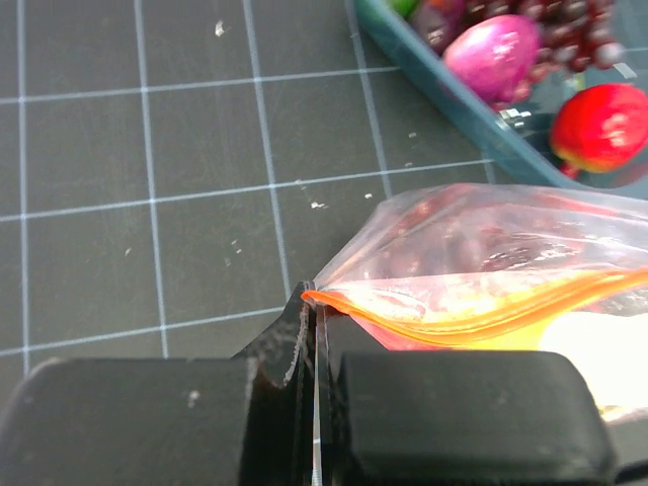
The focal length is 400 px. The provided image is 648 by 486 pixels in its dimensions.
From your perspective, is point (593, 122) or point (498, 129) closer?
point (498, 129)

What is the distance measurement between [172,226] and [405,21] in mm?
276

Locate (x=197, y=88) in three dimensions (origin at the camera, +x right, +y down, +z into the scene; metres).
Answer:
(-0.118, -0.146, 0.367)

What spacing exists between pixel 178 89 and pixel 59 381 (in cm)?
38.3

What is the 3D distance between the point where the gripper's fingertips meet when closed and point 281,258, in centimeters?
19.7

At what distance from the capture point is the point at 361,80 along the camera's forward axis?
0.389 meters

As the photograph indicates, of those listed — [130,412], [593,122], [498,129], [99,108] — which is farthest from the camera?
[99,108]

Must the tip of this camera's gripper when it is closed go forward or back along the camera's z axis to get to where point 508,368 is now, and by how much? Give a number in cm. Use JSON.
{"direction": "back", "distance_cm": 11.5}

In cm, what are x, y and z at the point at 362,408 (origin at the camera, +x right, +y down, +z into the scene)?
(0.3, 1.4, 3.3)

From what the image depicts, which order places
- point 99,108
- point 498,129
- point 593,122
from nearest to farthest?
1. point 498,129
2. point 593,122
3. point 99,108

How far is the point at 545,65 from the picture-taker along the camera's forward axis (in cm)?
35.6

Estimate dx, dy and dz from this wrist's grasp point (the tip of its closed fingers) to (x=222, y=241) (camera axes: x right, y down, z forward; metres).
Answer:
(-0.085, -0.021, 0.191)

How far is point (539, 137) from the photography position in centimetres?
39.5

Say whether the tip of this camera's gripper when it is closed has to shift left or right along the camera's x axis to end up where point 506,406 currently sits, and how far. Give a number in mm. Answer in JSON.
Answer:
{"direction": "right", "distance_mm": 18}

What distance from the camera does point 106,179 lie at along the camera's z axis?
340 mm

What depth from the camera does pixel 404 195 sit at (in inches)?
14.04

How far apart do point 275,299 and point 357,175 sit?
0.442ft

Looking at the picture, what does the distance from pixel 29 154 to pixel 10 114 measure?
0.136 feet

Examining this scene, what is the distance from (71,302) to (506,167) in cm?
39.8

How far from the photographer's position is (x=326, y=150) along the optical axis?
14.51 inches

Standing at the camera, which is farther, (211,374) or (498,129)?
(498,129)

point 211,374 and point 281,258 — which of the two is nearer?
point 211,374

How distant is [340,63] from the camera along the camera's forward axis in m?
0.390

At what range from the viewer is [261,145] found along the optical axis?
363mm

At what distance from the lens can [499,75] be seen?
0.312m

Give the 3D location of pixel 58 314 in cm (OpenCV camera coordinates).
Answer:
(-21.3, 5.5, 31.3)

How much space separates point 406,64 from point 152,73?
0.236 meters
